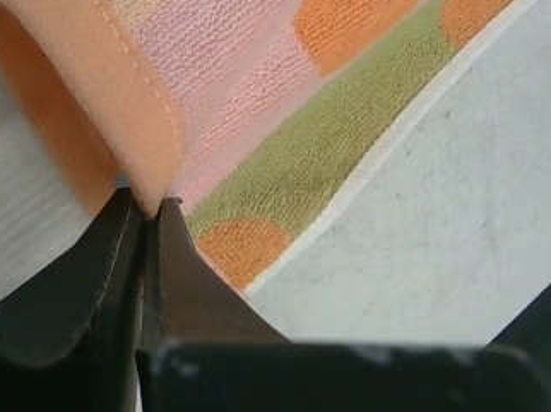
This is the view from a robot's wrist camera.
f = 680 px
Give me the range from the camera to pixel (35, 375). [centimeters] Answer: Approximately 4.1 centimeters.
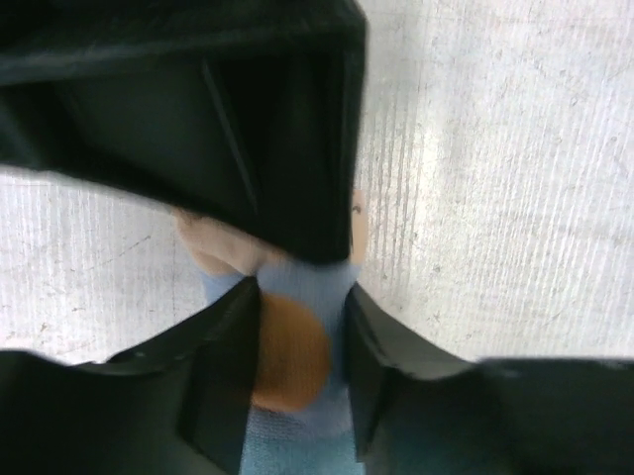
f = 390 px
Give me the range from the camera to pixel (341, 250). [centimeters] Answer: Approximately 11.7 centimeters.
